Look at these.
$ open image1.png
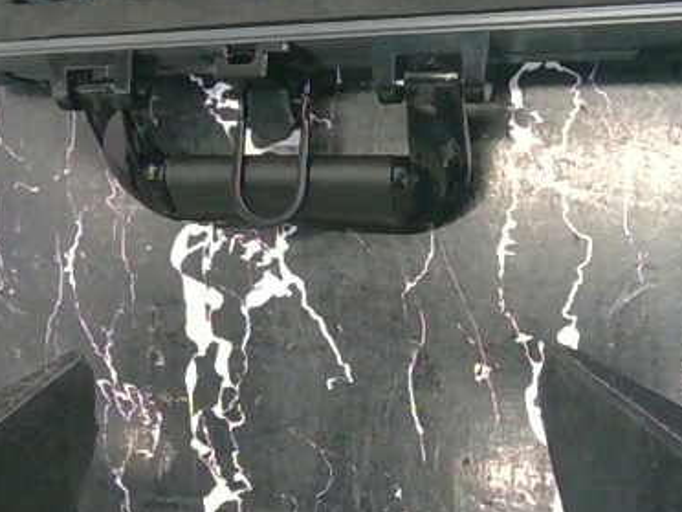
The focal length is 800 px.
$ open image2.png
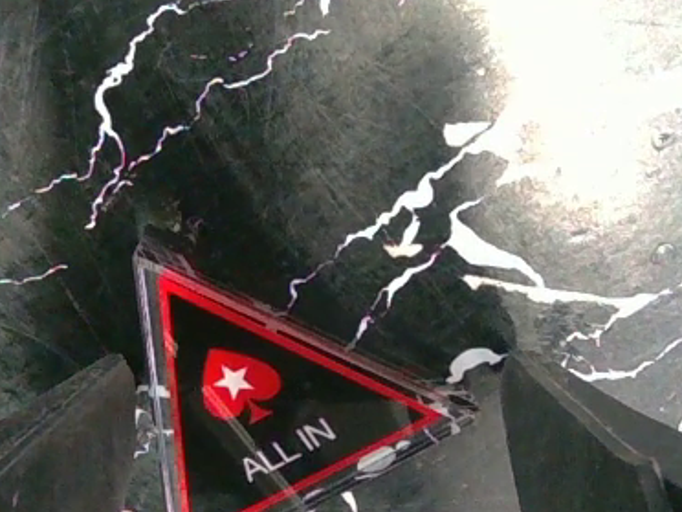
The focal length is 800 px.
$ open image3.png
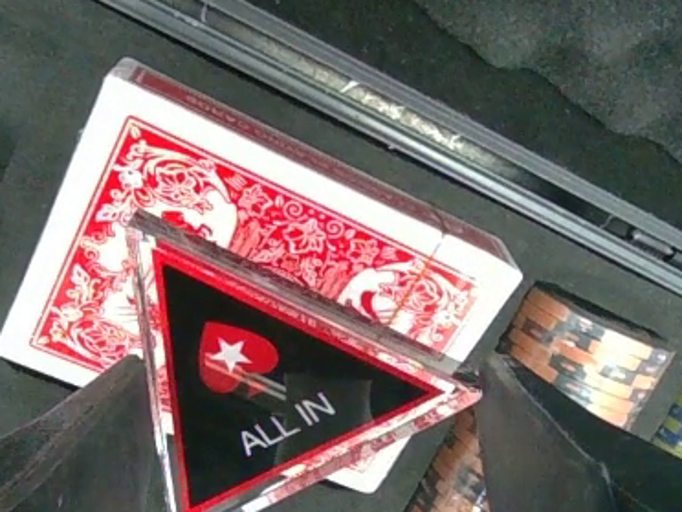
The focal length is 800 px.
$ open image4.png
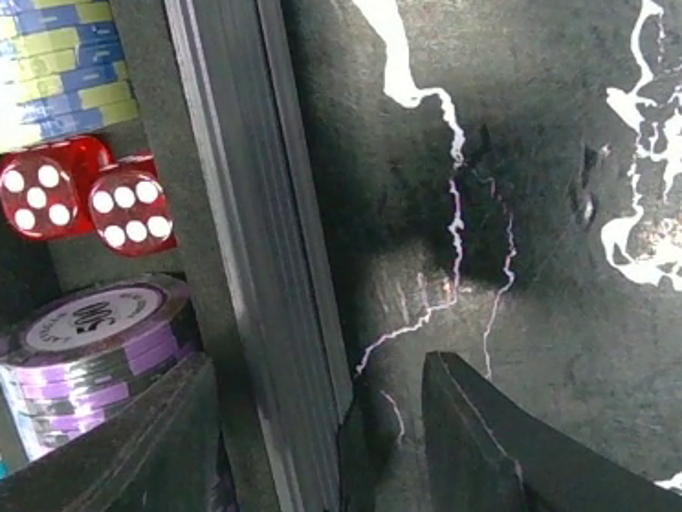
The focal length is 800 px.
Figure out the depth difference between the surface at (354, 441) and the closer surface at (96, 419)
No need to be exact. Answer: Depth difference is 5 centimetres.
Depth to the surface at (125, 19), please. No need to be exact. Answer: I'd say 13 centimetres.
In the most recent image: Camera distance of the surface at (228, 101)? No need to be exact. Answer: Somewhere near 14 centimetres.
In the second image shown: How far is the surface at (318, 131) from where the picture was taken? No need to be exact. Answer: It's about 14 centimetres away.
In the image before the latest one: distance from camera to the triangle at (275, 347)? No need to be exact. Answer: Roughly 15 centimetres.
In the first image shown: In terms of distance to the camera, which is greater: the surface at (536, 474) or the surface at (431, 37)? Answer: The surface at (536, 474) lies farther out.
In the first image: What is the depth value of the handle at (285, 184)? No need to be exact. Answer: Roughly 28 centimetres.
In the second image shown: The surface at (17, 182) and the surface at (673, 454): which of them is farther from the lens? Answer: The surface at (17, 182).
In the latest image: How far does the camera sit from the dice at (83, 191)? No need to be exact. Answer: Its depth is about 15 centimetres.
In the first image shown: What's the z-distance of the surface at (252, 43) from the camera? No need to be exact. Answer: Estimated at 25 centimetres.
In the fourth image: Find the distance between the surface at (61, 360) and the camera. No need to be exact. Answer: About 14 centimetres.
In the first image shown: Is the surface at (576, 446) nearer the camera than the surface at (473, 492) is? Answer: Yes
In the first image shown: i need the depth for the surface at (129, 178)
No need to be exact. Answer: That's 30 centimetres.
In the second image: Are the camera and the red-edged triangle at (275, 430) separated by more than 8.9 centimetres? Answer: Yes
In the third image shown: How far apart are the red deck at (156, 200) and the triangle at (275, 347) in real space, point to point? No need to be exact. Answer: About 4 centimetres, straight-line.
